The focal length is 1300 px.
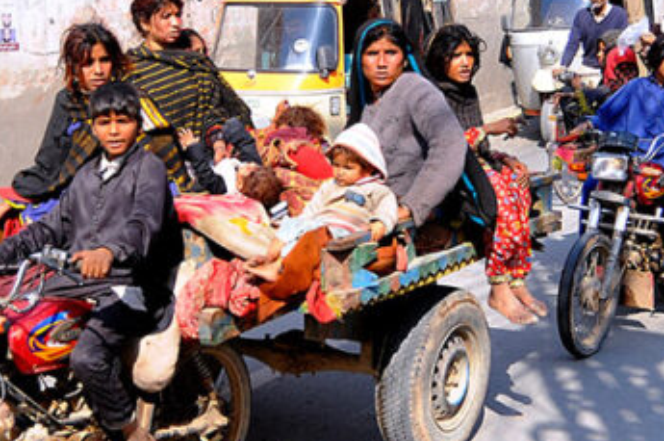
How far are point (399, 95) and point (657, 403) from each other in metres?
2.11

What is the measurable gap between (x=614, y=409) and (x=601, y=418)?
17cm

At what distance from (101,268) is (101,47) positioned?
6.18 feet

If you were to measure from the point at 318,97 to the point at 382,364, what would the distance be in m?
6.96

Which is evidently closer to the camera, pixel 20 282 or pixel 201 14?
pixel 20 282

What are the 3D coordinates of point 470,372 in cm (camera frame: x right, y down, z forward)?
(65, 71, 607)

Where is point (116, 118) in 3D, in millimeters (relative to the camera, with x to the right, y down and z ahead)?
(-772, -365, 4690)

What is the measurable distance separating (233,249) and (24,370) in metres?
0.93

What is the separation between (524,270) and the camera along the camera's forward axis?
6.55 meters

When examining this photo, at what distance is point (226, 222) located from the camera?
16.2 feet

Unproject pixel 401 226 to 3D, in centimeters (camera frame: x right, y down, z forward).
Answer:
(29, 2, 552)

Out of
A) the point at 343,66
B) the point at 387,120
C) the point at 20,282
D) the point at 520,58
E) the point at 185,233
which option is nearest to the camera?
the point at 20,282

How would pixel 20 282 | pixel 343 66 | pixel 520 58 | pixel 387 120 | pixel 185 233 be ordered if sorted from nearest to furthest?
pixel 20 282 → pixel 185 233 → pixel 387 120 → pixel 343 66 → pixel 520 58

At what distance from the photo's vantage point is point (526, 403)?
6.66 meters

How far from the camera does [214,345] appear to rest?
4888 millimetres

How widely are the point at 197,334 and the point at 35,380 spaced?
0.59 metres

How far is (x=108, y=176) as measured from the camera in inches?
187

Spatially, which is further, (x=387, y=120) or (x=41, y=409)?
(x=387, y=120)

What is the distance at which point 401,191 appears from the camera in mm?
5970

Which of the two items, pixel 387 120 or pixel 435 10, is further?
pixel 435 10

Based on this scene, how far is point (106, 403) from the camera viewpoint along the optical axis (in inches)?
176

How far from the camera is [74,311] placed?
177 inches

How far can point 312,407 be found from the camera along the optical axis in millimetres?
6696
